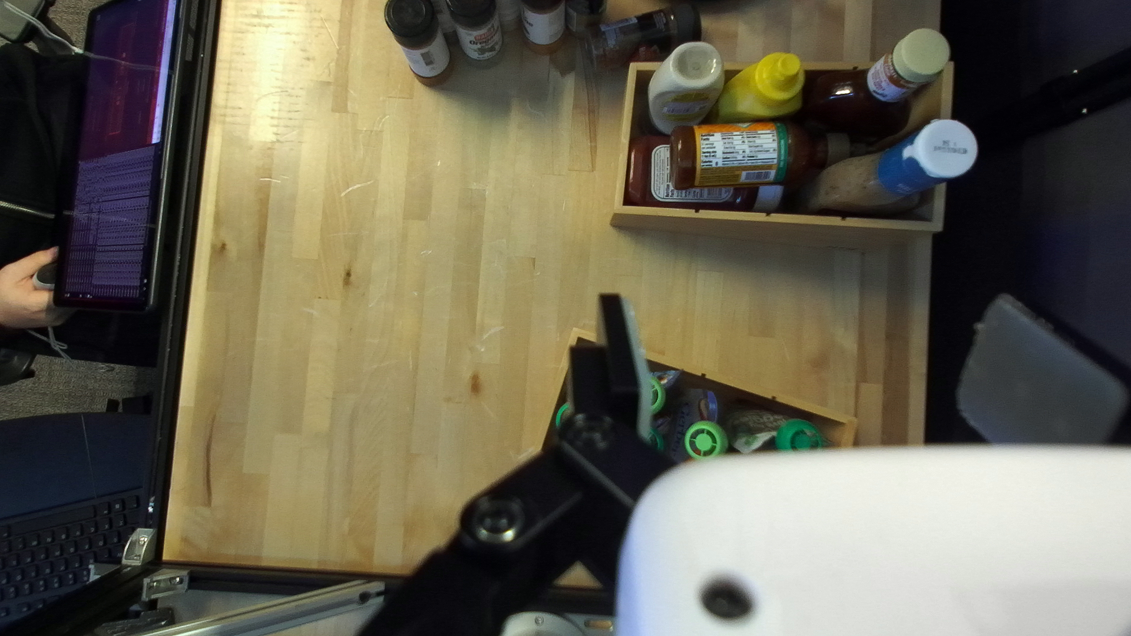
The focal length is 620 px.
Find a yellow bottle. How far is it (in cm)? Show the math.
Location: (760, 96)
Edge pixels: (722, 91), (803, 82)
Apparent size = √((803 - 722)² + (91 - 82)²) = 81 px
Physical size ≈ 6.7 cm
Depth = focal length × physical size / apparent size = 620 × 6.7 / 81 = 51.3 cm
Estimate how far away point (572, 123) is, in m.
0.65
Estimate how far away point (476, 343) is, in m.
0.64
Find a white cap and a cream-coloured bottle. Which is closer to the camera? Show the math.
White cap: at (920, 53), depth ≈ 43.3 cm
Cream-coloured bottle: at (685, 87), depth ≈ 50.5 cm
Comparison: 43.3 < 50.5
Closer to the camera: white cap
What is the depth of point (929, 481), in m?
0.09
